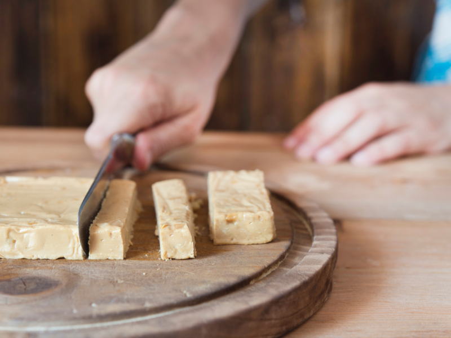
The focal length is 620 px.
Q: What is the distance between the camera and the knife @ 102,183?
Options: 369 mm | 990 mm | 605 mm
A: 605 mm
